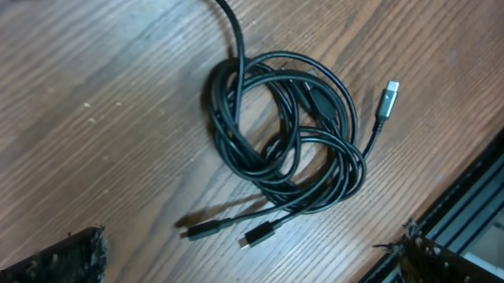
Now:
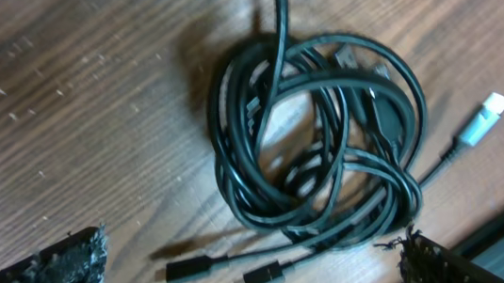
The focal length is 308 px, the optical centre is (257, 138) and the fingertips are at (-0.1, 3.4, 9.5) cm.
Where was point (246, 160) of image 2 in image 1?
[231, 126]
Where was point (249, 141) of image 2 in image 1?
[231, 115]
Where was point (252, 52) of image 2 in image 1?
[226, 66]
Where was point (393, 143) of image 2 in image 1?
[333, 121]
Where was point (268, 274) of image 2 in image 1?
[262, 230]
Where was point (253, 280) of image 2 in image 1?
[252, 237]
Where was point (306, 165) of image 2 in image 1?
[276, 142]
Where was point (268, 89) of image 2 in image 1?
[237, 85]
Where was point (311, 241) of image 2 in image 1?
[290, 202]
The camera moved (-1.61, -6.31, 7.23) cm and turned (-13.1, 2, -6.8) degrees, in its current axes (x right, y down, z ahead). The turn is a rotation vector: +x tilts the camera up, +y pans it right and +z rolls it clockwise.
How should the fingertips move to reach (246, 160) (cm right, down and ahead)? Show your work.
In image 1: (231, 126)
Lens distortion: small
Without the rotation = (231, 126) rotated by (13.1, -2, 6.8) degrees = (225, 50)
Shift in y = 50 - 160 = -110 px
Pixels from centre = 50 - 138 = -88 px
Depth = (focal length · move down - pixels from centre · move ahead) / shift = (308 · (-6.31) - (-88) · 7.23) / (-110) = (-1943.48 - (-636.24)) / (-110) = -1307.24 / (-110) = 11.9 cm
Right of the camera = (x - centre x) · depth / focal length = (246 - 257) · 11.9 / 308 = -0.4 cm
Down from the camera = (y - centre y) · depth / focal length = (160 - 138) · 11.9 / 308 = 0.9 cm
From the fingertips = (right, down, depth) - fingertips = (-0.4, 0.9, 11.9) - (-0.1, 3.4, 9.5) = (-0.3, -2.5, 2.4) cm
Between the fingers? no
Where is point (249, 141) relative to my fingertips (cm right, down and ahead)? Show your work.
In image 1: (231, 115)
Lens distortion: small
Without the rotation = (231, 115) rotated by (13.1, -2, 6.8) degrees = (226, 38)
Shift in y = 38 - 141 = -103 px
Pixels from centre = 38 - 138 = -100 px
Depth = (focal length · move down - pixels from centre · move ahead) / shift = (308 · (-6.31) - (-100) · 7.23) / (-103) = (-1943.48 - (-723)) / (-103) = -1220.48 / (-103) = 11.8 cm
Right of the camera = (x - centre x) · depth / focal length = (249 - 257) · 11.8 / 308 = -0.3 cm
Down from the camera = (y - centre y) · depth / focal length = (141 - 138) · 11.8 / 308 = 0.1 cm
From the fingertips = (right, down, depth) - fingertips = (-0.3, 0.1, 11.8) - (-0.1, 3.4, 9.5) = (-0.2, -3.3, 2.3) cm
Between the fingers? no
